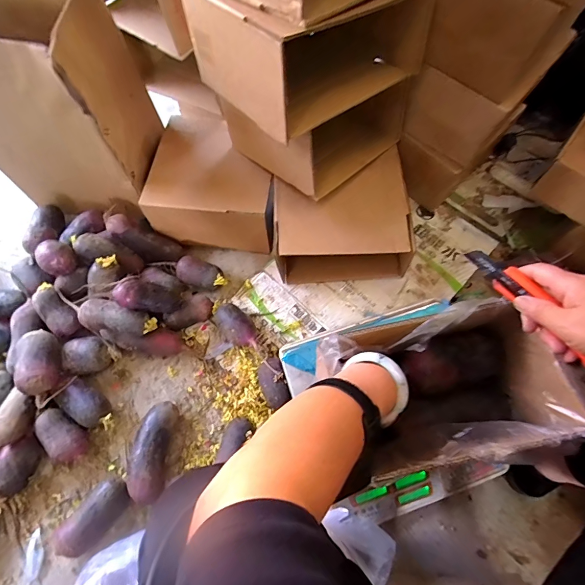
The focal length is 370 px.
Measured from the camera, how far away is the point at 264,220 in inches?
28.38

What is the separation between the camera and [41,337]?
68.8 cm

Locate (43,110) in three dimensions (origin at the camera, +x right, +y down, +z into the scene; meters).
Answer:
(-0.415, -0.303, 0.612)

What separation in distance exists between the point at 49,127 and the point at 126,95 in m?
0.148

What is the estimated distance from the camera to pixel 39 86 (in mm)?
567

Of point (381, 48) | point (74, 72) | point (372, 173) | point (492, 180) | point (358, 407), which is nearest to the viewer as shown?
point (358, 407)

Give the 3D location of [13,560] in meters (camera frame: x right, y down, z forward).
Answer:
(-0.474, 0.454, 0.625)

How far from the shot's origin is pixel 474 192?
0.875m

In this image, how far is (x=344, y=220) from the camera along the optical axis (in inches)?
28.29

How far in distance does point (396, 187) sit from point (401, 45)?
0.767 feet

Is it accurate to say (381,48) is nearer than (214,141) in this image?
Yes

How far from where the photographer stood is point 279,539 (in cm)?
16.8

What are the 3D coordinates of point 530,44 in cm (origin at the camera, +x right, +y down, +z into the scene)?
(35.1, -36.6, 54.4)

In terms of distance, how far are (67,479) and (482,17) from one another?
107.2 centimetres

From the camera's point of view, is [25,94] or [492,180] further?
[492,180]

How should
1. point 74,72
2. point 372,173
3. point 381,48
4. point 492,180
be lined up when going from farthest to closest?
point 492,180, point 372,173, point 381,48, point 74,72

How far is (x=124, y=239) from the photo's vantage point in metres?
0.764

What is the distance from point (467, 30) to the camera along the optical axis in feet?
2.110

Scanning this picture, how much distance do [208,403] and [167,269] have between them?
296 millimetres

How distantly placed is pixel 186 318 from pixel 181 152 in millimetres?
355

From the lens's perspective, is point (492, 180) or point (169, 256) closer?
point (169, 256)

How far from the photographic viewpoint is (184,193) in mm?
748

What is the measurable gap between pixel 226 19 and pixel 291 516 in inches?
22.32
